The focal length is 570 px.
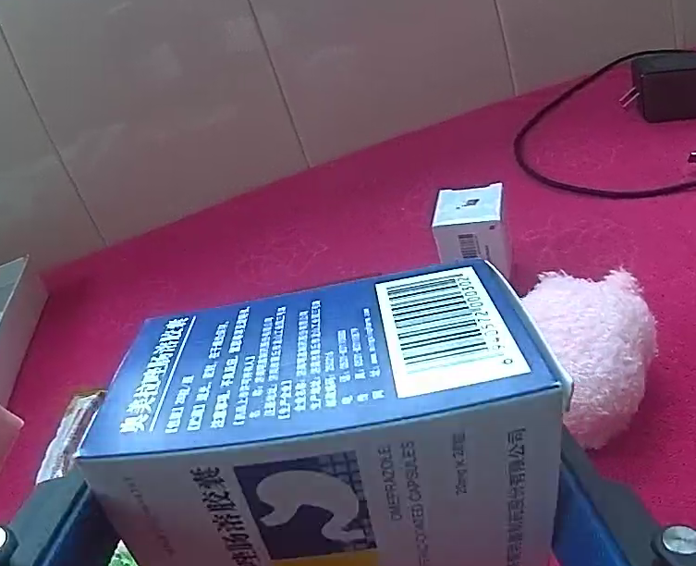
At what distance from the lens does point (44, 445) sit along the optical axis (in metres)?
0.30

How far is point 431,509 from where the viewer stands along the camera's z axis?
8.7 cm

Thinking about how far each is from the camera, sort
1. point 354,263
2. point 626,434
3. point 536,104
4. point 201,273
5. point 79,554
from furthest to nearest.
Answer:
1. point 536,104
2. point 201,273
3. point 354,263
4. point 626,434
5. point 79,554

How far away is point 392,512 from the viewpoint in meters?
0.09

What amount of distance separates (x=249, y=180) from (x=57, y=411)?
25.8 cm

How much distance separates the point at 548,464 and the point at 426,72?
17.15 inches

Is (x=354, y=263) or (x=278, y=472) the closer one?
(x=278, y=472)

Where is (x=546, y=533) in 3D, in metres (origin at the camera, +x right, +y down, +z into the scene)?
(0.036, 0.045, 0.092)

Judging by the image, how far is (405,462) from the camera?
82mm

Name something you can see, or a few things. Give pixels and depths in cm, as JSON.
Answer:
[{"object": "blue-and-white medicine box", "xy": [342, 438], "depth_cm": 8.1}]

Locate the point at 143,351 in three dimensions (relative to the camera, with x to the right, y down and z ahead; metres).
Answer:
(-0.041, 0.014, 0.110)

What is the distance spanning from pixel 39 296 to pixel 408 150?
1.087 ft

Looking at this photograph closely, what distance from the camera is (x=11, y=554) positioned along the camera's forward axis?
0.220ft

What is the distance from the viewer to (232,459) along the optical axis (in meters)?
0.08

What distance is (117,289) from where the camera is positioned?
42.0cm

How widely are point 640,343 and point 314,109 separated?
34.8 centimetres

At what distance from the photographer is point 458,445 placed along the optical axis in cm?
8.1

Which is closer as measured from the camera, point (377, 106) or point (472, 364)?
point (472, 364)
